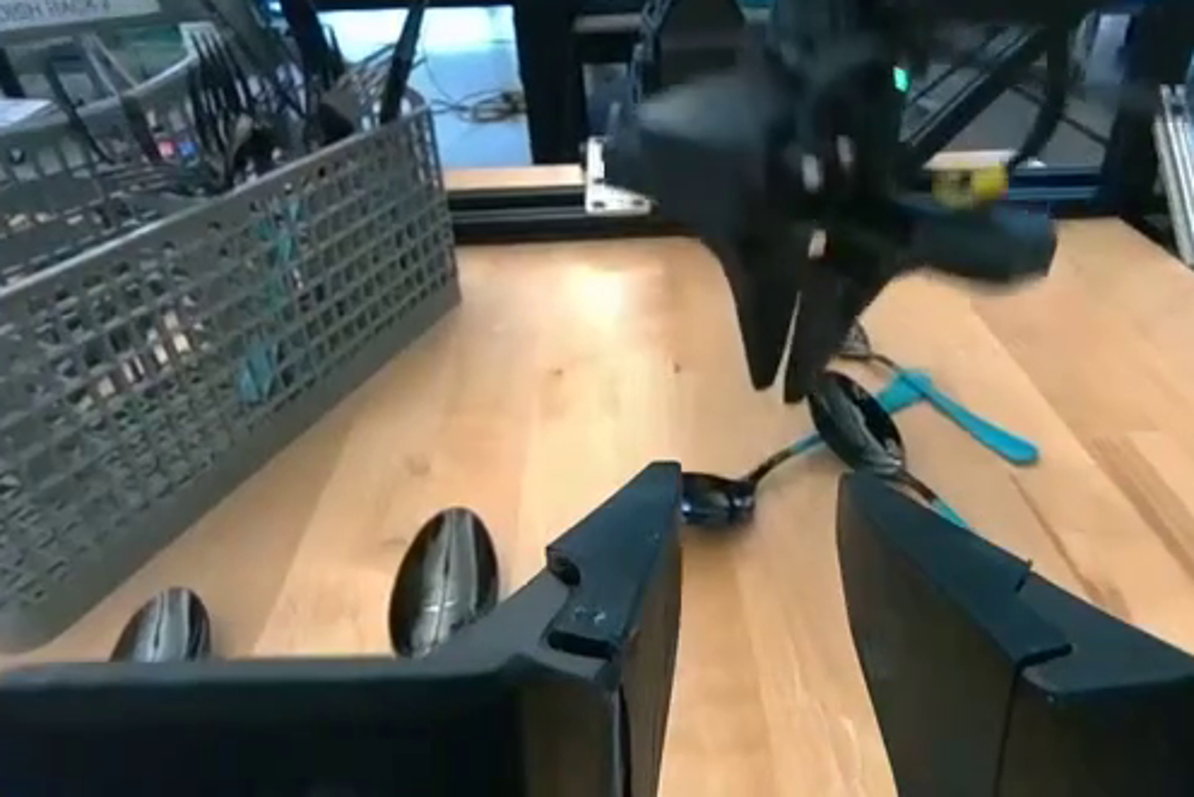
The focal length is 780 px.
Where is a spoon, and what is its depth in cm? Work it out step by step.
Pixel: (446, 576)
Opposite edges: (395, 582), (497, 582)
Size in the image = 497 - 395 = 102 px
Actual size ≈ 3.7 cm
Depth = focal length * actual size / size in the image = 780 * 3.7 / 102 = 28.3 cm
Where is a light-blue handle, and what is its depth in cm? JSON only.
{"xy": [992, 434], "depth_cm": 40.0}
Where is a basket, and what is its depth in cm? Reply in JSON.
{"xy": [157, 331], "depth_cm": 31.5}
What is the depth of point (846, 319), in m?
0.32
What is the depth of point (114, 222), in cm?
36.0
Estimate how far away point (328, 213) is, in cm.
39.3
